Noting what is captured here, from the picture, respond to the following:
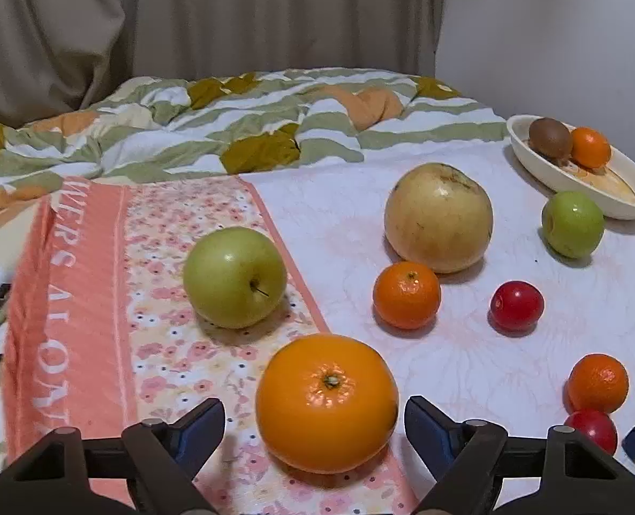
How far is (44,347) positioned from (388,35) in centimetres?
158.7

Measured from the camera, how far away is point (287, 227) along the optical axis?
283mm

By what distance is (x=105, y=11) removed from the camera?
87.6 cm

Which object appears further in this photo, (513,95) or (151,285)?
(513,95)

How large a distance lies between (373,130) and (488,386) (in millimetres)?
783

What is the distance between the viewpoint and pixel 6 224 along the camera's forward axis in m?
0.54

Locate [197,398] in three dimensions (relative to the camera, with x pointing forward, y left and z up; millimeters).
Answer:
(179, 58, -67)

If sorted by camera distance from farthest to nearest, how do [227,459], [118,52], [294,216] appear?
[118,52] > [294,216] > [227,459]

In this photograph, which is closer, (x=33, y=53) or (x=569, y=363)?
(x=569, y=363)

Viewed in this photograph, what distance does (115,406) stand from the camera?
0.17 meters

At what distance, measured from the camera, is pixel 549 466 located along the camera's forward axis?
6.9 centimetres

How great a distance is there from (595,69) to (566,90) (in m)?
0.12

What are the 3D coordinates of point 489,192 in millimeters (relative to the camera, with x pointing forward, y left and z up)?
(334, -153, 62)

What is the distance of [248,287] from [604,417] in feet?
0.62

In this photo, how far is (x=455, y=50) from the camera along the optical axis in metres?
1.24

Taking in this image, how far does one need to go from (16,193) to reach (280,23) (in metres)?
1.02

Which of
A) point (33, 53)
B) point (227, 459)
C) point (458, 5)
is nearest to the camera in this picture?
point (227, 459)

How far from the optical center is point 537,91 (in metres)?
0.99

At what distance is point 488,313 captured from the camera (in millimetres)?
226

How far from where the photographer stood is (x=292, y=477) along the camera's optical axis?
0.15 meters

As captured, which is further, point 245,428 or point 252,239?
point 252,239

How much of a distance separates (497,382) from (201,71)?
1395 millimetres

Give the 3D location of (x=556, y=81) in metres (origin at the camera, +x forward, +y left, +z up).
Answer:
(0.907, -0.665, 0.527)
